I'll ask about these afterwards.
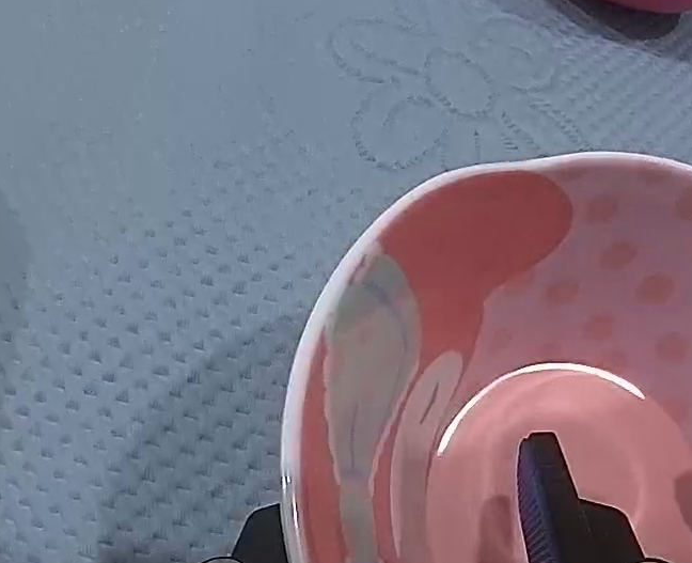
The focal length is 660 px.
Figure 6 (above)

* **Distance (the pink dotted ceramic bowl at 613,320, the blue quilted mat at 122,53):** 161 millimetres
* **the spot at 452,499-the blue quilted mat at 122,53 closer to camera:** the spot at 452,499
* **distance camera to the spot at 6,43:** 180 millimetres
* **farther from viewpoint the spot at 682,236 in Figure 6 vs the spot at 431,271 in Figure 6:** the spot at 682,236 in Figure 6
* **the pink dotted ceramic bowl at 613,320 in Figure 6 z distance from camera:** 151 millimetres
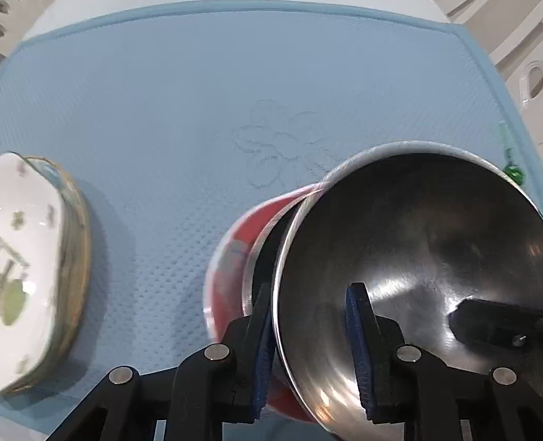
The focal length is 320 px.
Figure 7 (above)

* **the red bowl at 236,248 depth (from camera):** 149 millimetres
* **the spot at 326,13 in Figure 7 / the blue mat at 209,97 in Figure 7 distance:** 207 millimetres
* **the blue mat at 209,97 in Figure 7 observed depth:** 273 millimetres
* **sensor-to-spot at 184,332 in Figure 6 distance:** 153 millimetres
